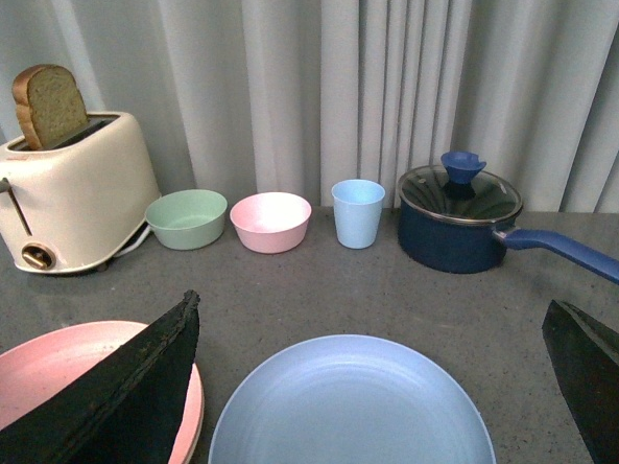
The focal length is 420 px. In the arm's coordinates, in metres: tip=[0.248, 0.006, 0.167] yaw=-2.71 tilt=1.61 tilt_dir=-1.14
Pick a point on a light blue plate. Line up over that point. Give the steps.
Light blue plate: pixel (351, 408)
Where the gripper would land: below the image
Gap right in the image ≈ -0.001 m
Gap up in the image ≈ 0.177 m
Image right, in the arm's axes = (cos(yaw), sin(yaw)) = (cos(-2.71), sin(-2.71)) = (-0.908, -0.418)
Image up, in the arm's axes = (-sin(yaw), cos(yaw)) = (0.418, -0.908)
Move = gap right * image right + gap up * image up = -0.001 * (-0.908, -0.418) + 0.177 * (0.418, -0.908) = (0.075, -0.160) m
Goal = tip + move = (0.248, 0.006) + (0.075, -0.160) = (0.323, -0.154) m
Length of the move = sqrt(0.075^2 + (-0.160)^2) = 0.177 m
Lined up before moving (within 0.02 m)? 0.177 >= 0.02, so no
